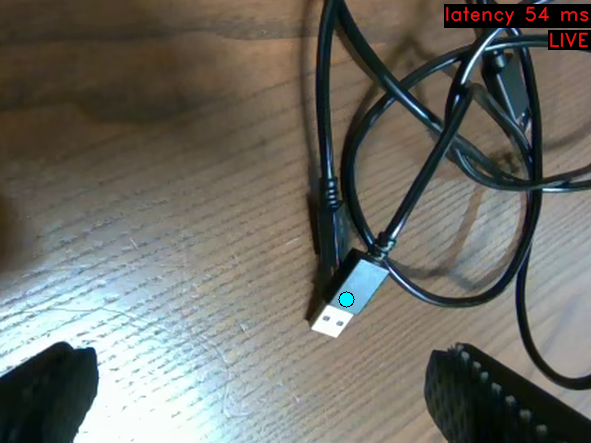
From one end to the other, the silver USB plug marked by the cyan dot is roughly three centimetres.
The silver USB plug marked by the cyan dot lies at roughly seventeen centimetres from the camera.
